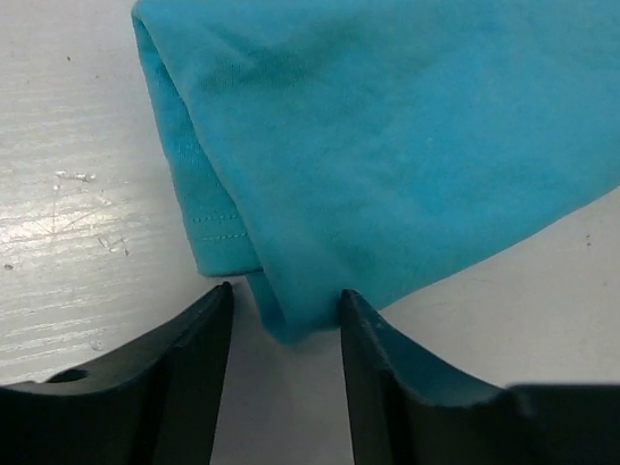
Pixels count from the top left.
Prompt: what depth is pixel [373, 0] at
Response: Roughly 15.4cm.

Prompt: Find the distance between pixel [468, 119] and the camera.
Response: Roughly 16.7cm.

Prompt: the depth at pixel [429, 132]?
Response: Roughly 16.4cm.

Prompt: Depth-wise, which is further back, pixel [415, 249] or pixel [27, 326]?
Response: Pixel [415, 249].

Prompt: Has pixel [441, 143] got more than 8cm of space between it and the camera?
Response: Yep.

